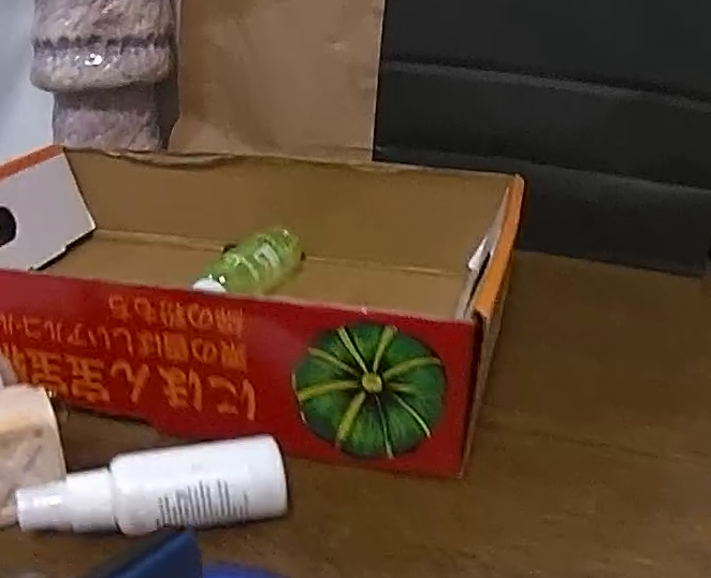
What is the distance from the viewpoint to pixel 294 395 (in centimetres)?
31.0

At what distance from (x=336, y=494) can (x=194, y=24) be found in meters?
0.52

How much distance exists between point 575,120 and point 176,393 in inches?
13.90

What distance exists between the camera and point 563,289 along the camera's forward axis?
506 millimetres

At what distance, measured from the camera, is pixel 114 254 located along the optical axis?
54.6 centimetres

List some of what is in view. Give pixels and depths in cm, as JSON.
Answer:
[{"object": "cream plug adapter", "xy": [4, 449], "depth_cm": 26.5}, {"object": "white spray bottle", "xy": [162, 483], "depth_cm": 26.4}, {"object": "red cardboard box", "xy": [162, 352], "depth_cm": 31.7}, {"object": "green bottle", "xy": [252, 257], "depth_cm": 46.8}]

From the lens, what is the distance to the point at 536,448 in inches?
13.08

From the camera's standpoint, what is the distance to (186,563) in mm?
124

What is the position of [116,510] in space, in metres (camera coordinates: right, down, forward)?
(-0.084, 0.075, 0.261)

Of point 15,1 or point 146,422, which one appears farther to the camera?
point 15,1

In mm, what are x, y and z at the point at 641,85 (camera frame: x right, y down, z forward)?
(194, -144, 516)

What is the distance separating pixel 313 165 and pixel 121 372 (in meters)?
0.23

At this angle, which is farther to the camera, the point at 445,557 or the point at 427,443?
the point at 427,443

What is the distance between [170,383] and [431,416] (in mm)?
109

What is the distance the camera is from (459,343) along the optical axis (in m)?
0.28

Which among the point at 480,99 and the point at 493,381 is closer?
the point at 493,381

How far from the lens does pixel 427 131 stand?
1.907 ft

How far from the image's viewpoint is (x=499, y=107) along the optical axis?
1.828 ft
